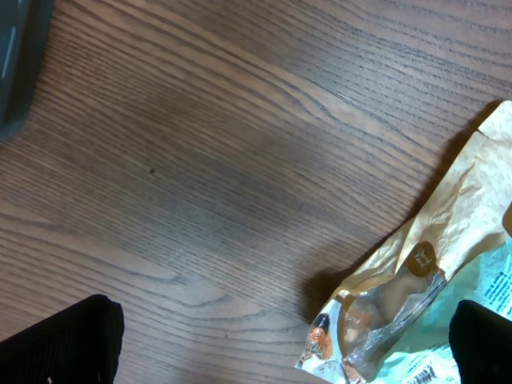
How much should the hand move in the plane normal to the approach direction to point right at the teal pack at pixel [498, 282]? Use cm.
Go 12.6 cm to the right and 6.2 cm down.

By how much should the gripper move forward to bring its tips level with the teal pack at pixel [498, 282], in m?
0.085 m ahead.

